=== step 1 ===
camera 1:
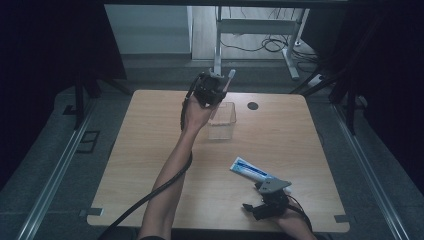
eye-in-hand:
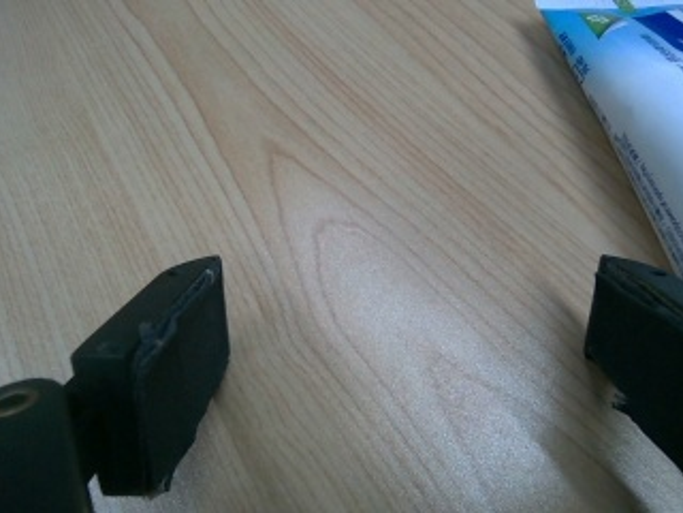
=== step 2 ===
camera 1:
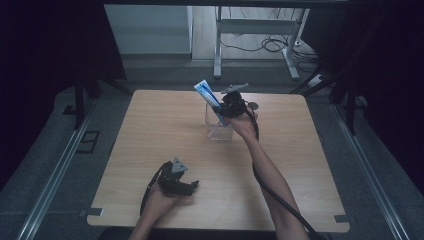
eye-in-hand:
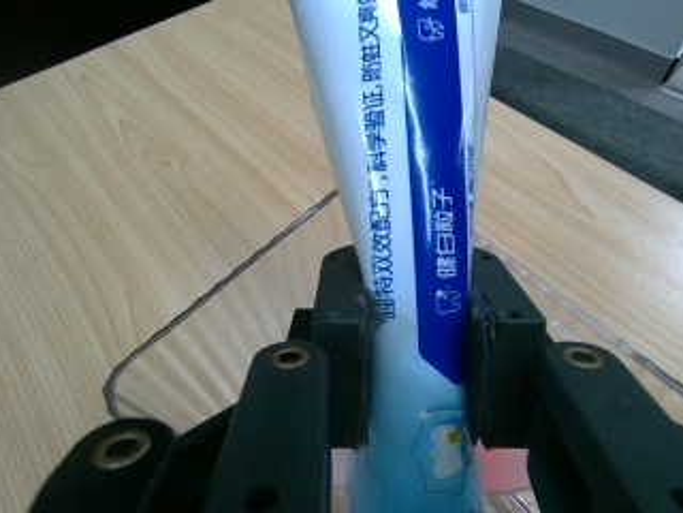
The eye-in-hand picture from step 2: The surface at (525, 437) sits 0.076 m from the camera.
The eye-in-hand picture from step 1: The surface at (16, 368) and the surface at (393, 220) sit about 0.093 m from each other.
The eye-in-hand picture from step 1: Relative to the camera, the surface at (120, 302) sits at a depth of 0.112 m.
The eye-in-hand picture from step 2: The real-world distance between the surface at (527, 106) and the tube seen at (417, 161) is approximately 1.329 m.
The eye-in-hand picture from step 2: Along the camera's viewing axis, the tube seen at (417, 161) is 0.077 m out.
